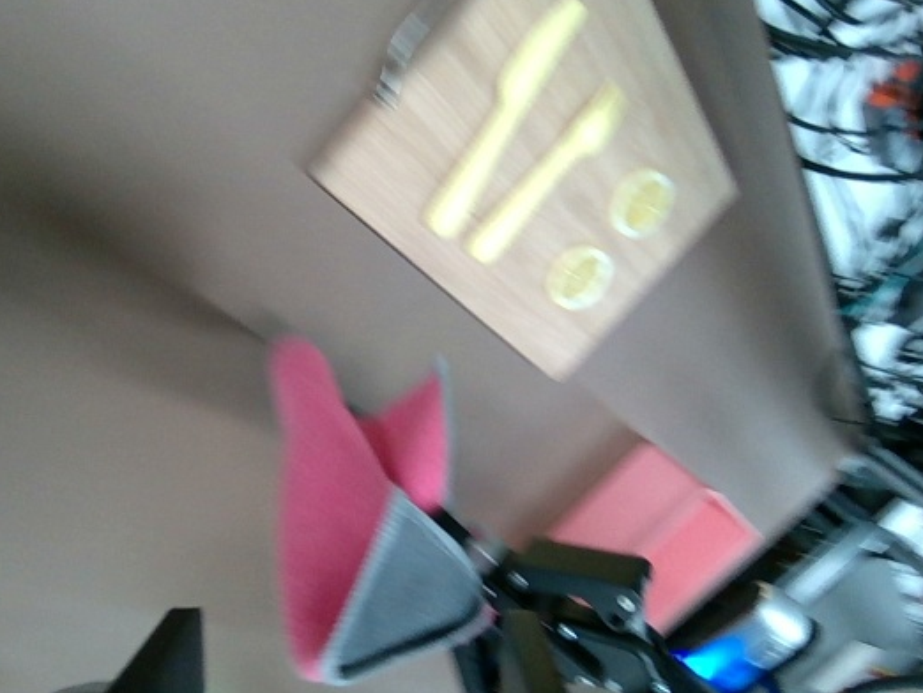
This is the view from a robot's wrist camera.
Q1. Left or right of the gripper: the cloth at 340,495?
A1. left

Q2. The cloth at 340,495: how far in front of the fingers, along the direction the hand points (centimeters)? Leave out the unit.
A2. 16.8

